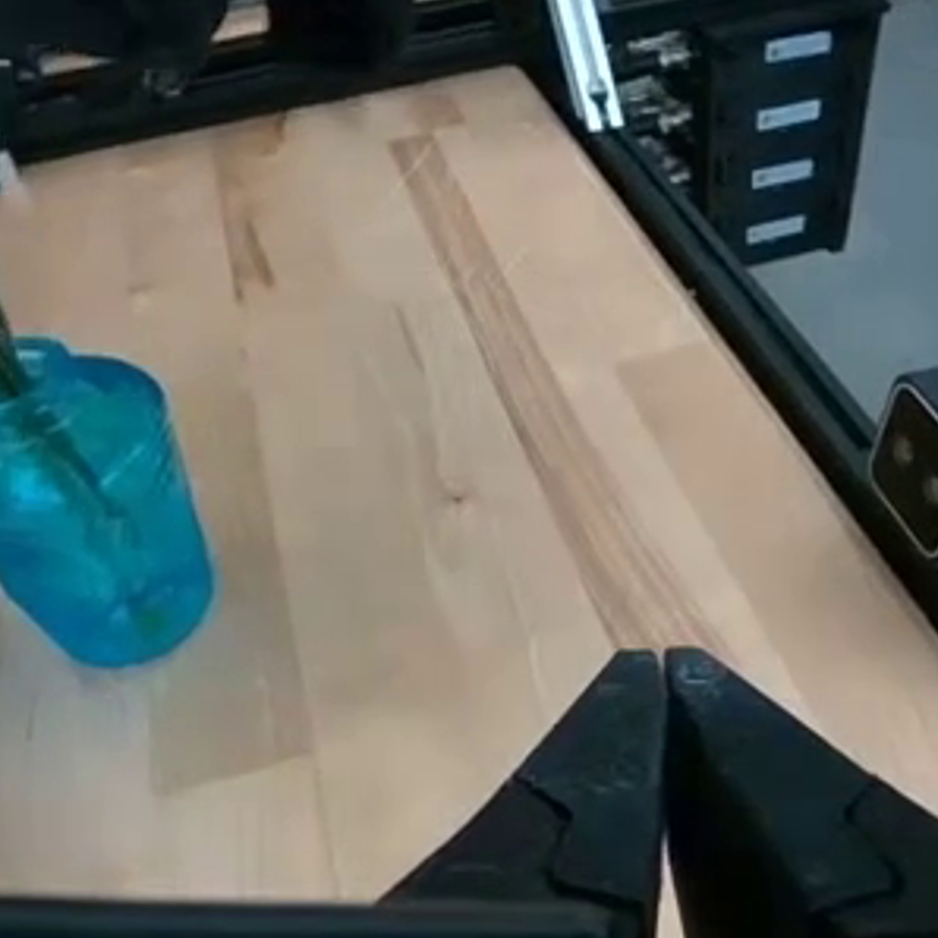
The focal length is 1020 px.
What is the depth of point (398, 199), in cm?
52.7
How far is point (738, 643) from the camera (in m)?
0.319
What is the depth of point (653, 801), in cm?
7.2
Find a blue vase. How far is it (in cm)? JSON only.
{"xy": [45, 467], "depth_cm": 27.2}
